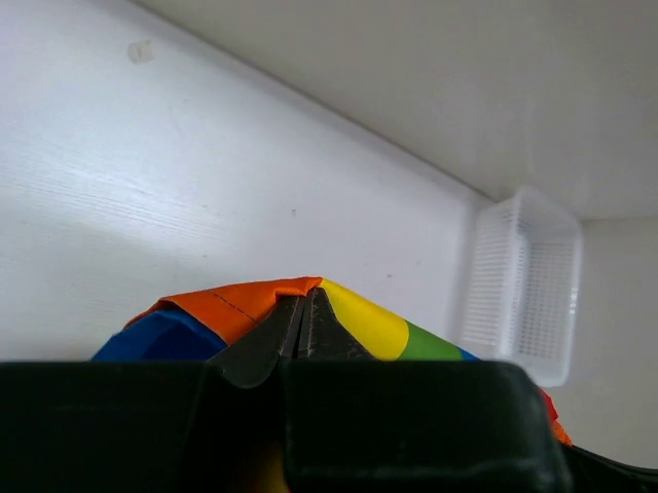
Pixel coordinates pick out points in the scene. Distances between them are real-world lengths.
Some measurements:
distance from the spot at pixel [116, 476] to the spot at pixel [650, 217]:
97.2cm.
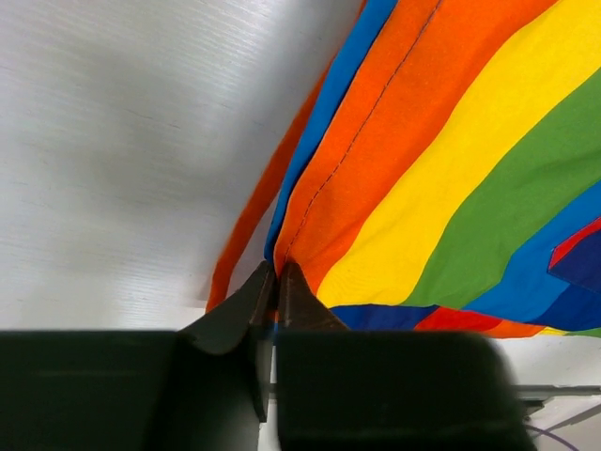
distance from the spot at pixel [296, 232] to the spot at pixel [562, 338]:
40.9cm.
